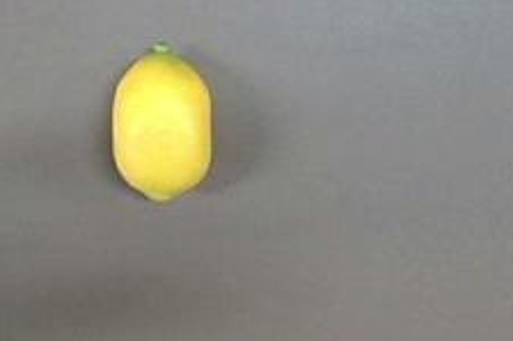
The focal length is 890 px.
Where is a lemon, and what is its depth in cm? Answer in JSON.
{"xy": [163, 104], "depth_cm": 51.1}
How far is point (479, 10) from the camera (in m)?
0.55
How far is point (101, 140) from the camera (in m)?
0.58
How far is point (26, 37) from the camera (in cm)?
56.8
